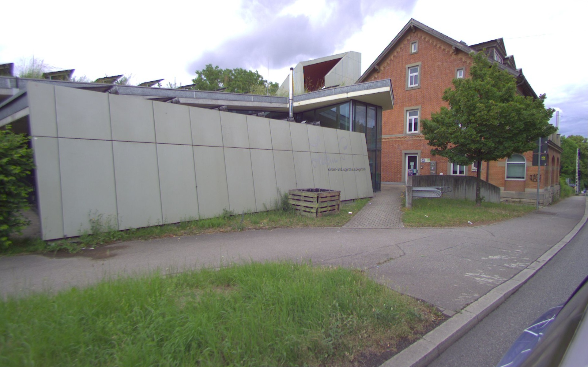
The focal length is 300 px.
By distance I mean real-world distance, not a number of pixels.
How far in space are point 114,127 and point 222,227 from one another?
11.2 feet

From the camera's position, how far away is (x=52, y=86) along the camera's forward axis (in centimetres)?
634

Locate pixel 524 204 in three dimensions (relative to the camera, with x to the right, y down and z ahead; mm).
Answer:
(12075, 1224, 15661)

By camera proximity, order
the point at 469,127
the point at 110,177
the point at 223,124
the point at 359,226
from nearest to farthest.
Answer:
the point at 110,177 → the point at 359,226 → the point at 223,124 → the point at 469,127

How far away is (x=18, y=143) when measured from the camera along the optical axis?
6361 mm

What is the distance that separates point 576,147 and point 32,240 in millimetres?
99109

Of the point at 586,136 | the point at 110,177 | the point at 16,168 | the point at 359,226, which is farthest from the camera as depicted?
the point at 586,136

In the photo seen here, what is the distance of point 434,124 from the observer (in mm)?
14713

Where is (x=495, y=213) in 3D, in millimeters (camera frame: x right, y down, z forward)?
(8336, 1291, 12313)

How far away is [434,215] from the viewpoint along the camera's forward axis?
414 inches

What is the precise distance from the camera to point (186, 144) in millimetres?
8295

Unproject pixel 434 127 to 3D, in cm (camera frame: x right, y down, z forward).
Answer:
(718, -253, 1514)

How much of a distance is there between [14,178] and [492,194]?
2097 cm

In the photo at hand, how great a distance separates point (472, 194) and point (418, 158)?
19.7 feet

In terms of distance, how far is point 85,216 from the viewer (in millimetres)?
6456

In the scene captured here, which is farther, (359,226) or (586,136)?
(586,136)

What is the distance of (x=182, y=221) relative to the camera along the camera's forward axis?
7843 mm

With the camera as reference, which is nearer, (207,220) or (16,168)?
(16,168)

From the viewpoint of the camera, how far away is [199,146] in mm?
8570

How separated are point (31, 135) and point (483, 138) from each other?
1531 cm

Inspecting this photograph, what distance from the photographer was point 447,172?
73.0 ft

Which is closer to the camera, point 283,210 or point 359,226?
point 359,226

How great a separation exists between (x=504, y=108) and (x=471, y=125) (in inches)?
51.9
